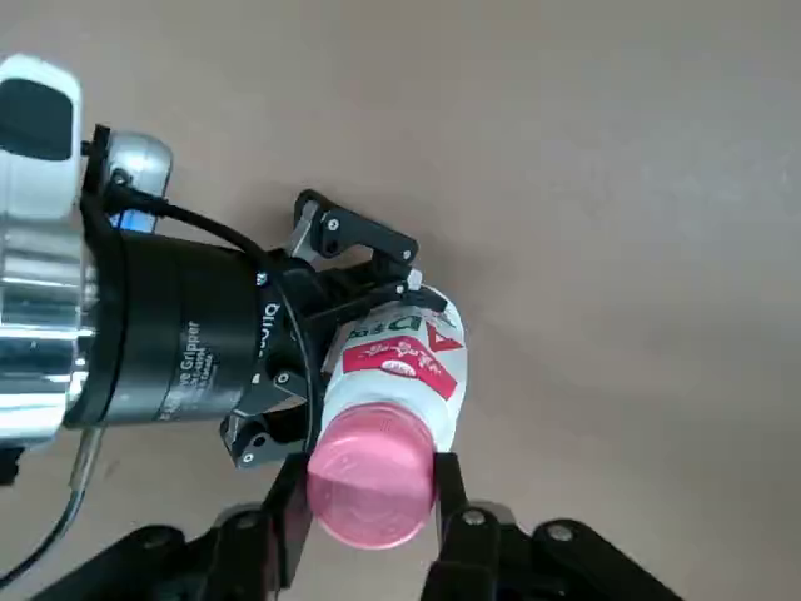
<question>Find the depth of the pink cap seen at (371, 472). Answer in inches. A rough figure will do.</question>
<answer>5 inches.</answer>
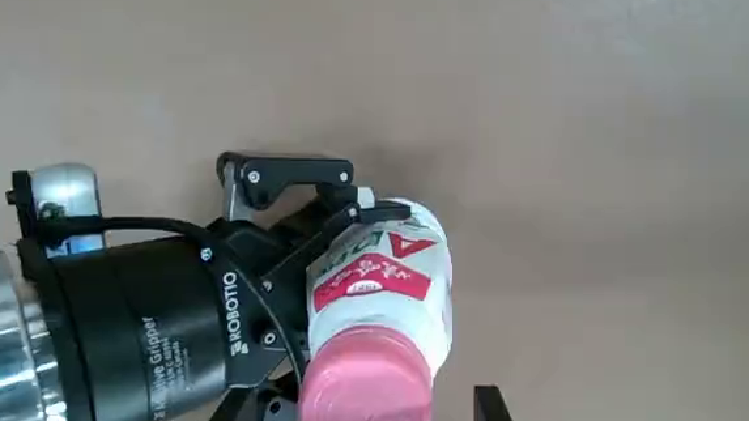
<question>Find the depth of the pink cap seen at (366, 396). Answer in inches. A rough figure will do.</question>
<answer>6 inches.</answer>
